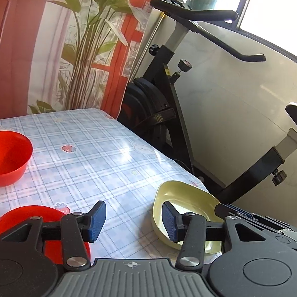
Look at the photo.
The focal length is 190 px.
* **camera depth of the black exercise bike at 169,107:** 74.3 cm
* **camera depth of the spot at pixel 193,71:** 94.3 cm
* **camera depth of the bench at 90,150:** 39.1 cm
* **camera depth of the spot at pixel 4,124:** 35.8 cm
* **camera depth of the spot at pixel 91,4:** 43.5 cm
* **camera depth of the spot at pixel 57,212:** 19.4 cm
